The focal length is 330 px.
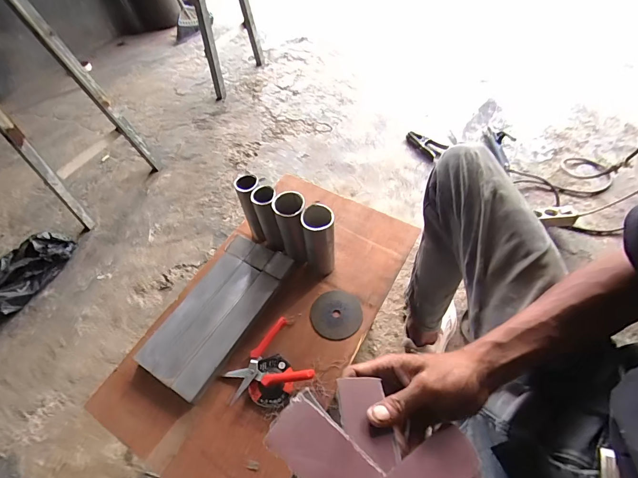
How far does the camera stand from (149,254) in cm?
113.2

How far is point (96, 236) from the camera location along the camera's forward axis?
3.963 feet

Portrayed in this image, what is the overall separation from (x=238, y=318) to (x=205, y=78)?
158.8cm

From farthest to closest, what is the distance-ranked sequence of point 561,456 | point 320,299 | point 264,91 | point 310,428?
point 264,91 → point 320,299 → point 561,456 → point 310,428

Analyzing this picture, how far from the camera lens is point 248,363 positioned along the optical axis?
62.5 cm

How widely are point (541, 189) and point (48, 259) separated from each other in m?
1.72

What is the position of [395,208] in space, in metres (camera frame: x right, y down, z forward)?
(0.280, -0.110, 1.204)

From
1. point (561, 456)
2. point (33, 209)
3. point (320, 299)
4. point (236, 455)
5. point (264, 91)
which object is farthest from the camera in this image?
point (264, 91)

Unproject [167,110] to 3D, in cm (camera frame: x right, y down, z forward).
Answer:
(-76.1, -64.3, 165.4)

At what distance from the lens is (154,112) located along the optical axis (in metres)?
1.65

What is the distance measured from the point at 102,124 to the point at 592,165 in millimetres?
2108

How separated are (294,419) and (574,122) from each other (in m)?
1.73

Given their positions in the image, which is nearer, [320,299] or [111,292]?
[320,299]

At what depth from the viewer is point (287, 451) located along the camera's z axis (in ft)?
0.83

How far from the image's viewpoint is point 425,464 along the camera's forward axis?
280mm

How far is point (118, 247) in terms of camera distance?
1170mm

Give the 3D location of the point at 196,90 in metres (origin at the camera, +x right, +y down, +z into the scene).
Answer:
(-0.655, -0.796, 1.766)

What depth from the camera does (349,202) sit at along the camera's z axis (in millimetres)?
841

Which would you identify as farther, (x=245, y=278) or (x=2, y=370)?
(x=2, y=370)

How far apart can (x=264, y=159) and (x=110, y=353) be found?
87.9 cm

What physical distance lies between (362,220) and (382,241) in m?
0.07

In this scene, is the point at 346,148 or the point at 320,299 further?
the point at 346,148

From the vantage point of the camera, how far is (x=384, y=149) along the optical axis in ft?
4.58
